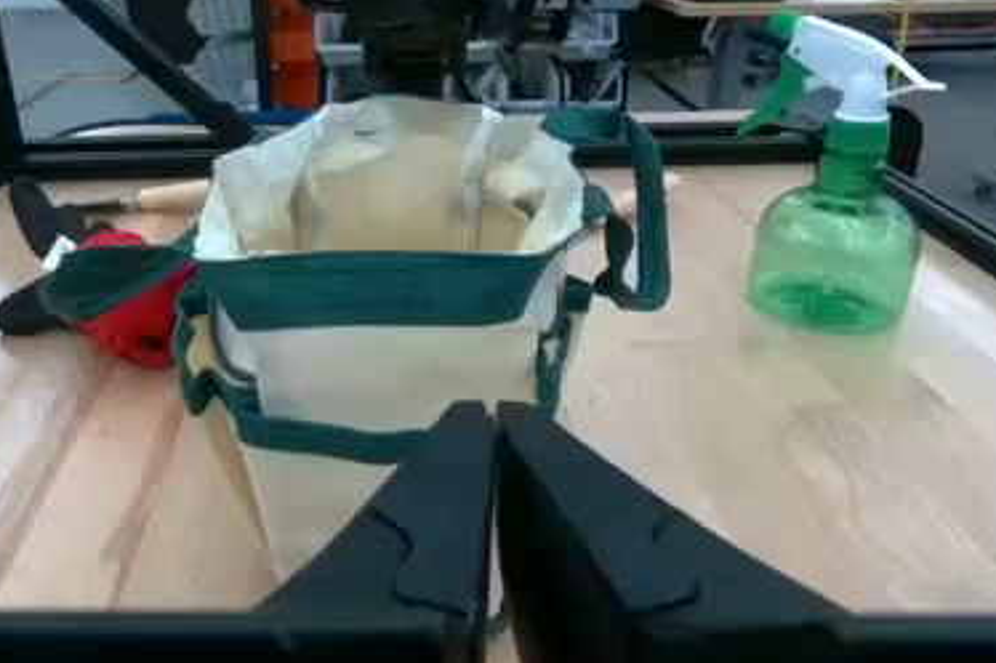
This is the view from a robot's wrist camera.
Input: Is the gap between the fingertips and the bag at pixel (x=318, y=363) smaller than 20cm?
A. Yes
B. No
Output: A. Yes
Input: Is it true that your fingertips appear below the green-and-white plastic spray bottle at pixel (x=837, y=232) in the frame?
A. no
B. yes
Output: B. yes
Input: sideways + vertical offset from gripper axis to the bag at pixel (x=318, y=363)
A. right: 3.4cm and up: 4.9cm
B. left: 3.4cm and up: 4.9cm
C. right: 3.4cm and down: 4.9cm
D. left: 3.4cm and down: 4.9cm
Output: D. left: 3.4cm and down: 4.9cm
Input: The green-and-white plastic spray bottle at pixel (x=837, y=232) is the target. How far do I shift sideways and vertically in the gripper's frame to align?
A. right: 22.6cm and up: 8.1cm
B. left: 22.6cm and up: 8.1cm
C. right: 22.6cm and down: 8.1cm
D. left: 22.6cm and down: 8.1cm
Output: C. right: 22.6cm and down: 8.1cm
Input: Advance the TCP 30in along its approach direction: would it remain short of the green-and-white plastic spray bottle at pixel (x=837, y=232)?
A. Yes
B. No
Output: B. No
